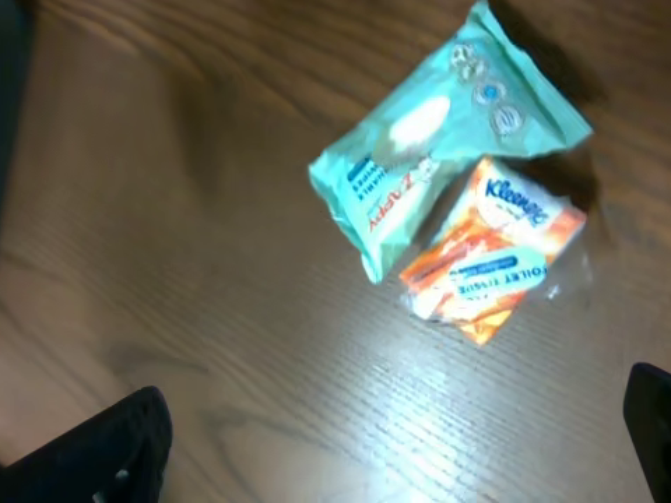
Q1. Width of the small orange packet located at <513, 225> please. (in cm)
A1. ~4.7 centimetres

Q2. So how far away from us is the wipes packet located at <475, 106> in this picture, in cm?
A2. ~18.6 centimetres

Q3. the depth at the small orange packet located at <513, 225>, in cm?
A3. ~19.3 centimetres

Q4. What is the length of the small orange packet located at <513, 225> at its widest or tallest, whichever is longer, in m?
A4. ~0.074 metres

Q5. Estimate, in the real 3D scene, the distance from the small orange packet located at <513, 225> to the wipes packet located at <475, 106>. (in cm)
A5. ~5.2 centimetres

